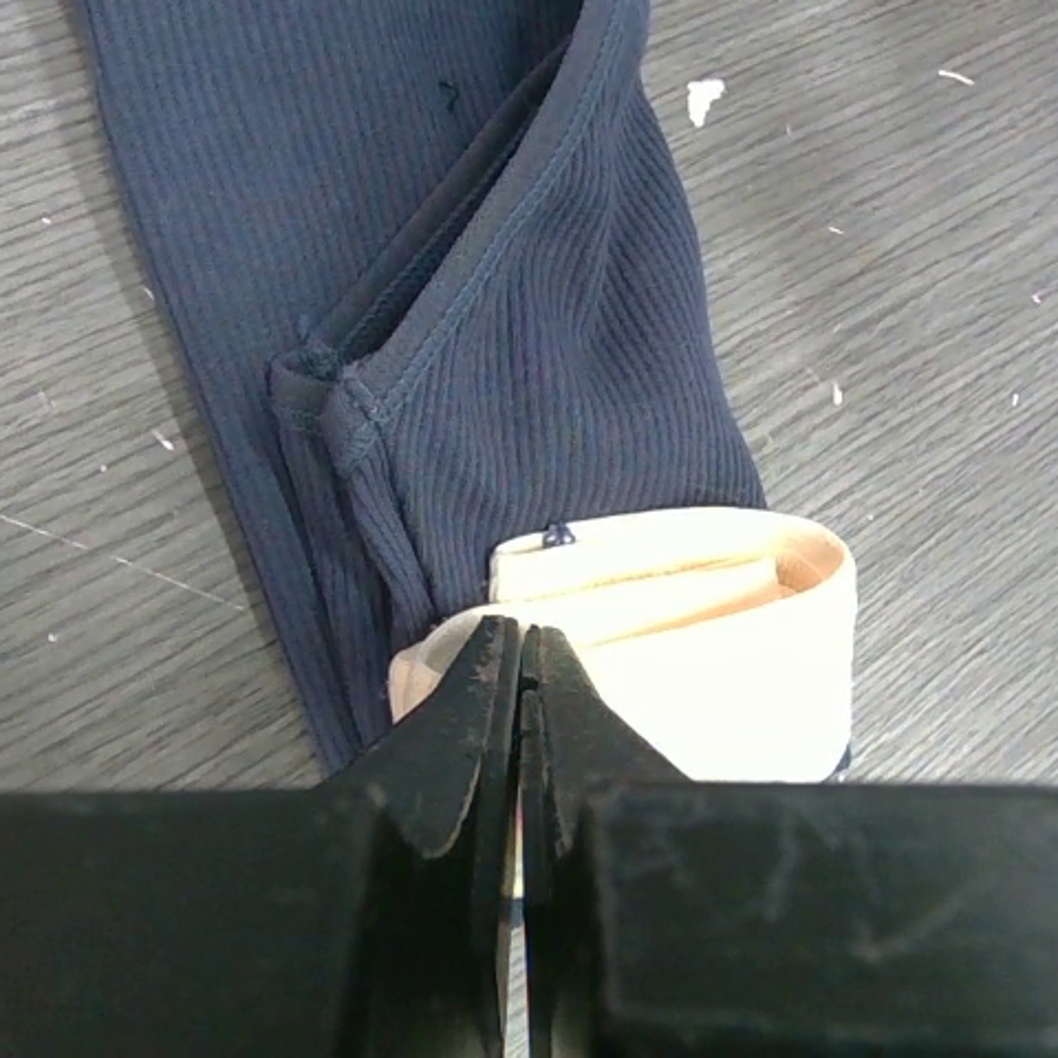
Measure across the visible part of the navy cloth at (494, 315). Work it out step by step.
True size ≈ 8.3 cm
Opposite edges: (194, 387), (700, 266)
Size in pixels = √((700 − 194)² + (387 − 266)²) = 520 px
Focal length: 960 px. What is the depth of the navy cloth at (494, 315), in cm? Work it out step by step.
Depth = focal length × true size ÷ size in pixels = 960 × 8.3 ÷ 520 = 15.3 cm
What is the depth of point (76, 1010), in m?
0.030
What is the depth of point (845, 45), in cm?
19.2
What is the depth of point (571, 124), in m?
0.140
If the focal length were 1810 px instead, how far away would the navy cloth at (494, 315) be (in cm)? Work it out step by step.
Depth = focal length × true size ÷ size in pixels = 1810 × 8.3 ÷ 520 = 28.9 cm
